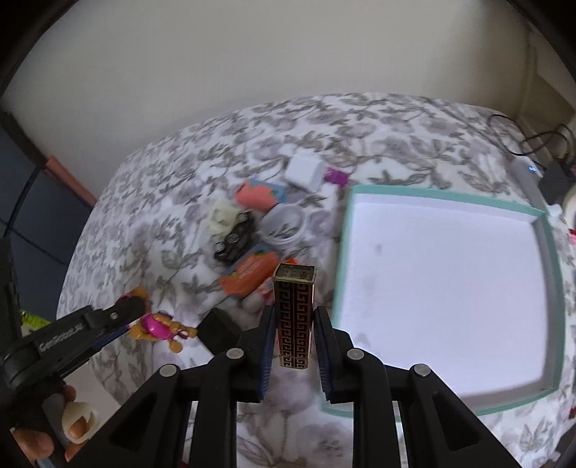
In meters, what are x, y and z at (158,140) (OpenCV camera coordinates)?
(-0.451, -0.380, 0.576)

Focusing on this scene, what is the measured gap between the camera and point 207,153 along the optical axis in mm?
414

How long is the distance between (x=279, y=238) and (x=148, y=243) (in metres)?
0.26

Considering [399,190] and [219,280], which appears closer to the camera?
[399,190]

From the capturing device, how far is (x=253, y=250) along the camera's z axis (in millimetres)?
249

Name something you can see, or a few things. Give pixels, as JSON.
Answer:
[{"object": "white tray", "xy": [551, 274]}]

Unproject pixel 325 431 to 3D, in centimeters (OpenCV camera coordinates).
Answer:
(3.3, 17.1, 16.1)

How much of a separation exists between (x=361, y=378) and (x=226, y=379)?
0.04m

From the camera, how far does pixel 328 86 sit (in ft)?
1.26

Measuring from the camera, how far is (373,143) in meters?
0.29

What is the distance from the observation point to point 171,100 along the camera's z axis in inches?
18.28

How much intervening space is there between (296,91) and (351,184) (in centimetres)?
32.2

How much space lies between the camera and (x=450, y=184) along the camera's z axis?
0.23 meters

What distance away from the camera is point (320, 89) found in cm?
39.4

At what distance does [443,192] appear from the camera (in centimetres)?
20.1

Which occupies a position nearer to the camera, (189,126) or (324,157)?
(324,157)

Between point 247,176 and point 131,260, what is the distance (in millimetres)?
272

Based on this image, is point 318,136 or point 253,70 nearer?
point 318,136
